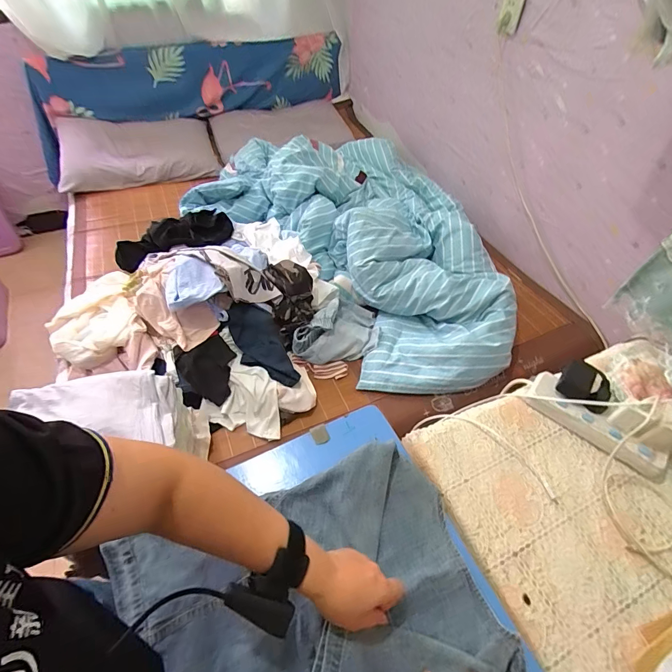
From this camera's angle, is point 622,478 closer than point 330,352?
Yes

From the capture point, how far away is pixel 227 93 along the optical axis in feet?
6.124

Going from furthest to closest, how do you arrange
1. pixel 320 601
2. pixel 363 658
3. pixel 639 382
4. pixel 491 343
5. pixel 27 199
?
pixel 27 199 > pixel 491 343 > pixel 639 382 > pixel 363 658 > pixel 320 601

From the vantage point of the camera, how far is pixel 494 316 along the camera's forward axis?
3.329ft

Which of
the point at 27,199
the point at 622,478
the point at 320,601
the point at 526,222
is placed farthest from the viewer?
the point at 27,199

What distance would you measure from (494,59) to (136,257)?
4.543ft

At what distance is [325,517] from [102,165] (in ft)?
6.352

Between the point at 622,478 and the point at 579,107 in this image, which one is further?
the point at 579,107

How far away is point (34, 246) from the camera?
211.2 cm

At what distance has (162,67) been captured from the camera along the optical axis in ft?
5.734

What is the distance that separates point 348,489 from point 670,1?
874 mm

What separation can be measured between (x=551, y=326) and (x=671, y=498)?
28.25 inches

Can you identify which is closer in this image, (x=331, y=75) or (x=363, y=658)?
(x=363, y=658)

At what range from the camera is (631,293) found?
0.697m

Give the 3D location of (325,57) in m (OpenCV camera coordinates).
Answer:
(-0.057, -1.492, 1.943)

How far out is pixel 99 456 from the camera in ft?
0.828

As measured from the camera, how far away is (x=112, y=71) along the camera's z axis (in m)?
1.599

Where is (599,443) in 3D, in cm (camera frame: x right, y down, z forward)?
(43.0, 17.5, 59.1)

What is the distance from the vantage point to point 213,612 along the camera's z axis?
432 millimetres

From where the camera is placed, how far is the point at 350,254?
1.128 m

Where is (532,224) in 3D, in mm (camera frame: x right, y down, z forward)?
(678, -385, 1250)

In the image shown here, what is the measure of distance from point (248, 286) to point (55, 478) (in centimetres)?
86.5

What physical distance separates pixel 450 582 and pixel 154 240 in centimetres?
131.9
